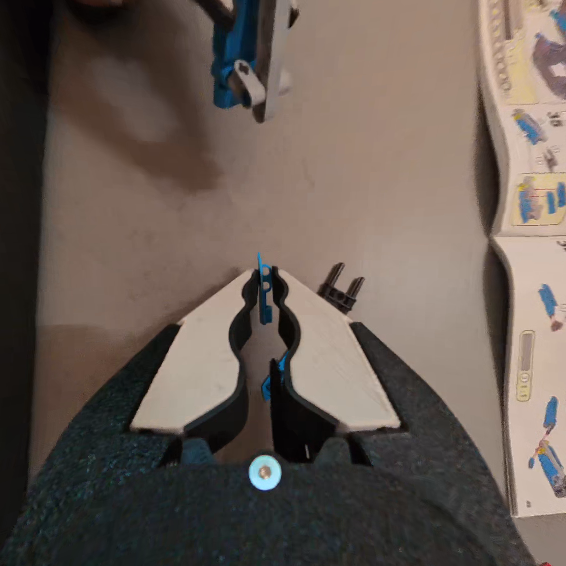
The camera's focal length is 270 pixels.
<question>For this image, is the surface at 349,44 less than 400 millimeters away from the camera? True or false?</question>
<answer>true</answer>
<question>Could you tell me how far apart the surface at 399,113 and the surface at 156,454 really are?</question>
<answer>234 millimeters</answer>
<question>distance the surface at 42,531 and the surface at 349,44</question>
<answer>273 millimeters</answer>
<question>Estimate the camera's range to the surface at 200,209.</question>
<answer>178 millimeters</answer>
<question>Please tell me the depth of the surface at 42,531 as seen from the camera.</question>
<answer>42 millimeters</answer>
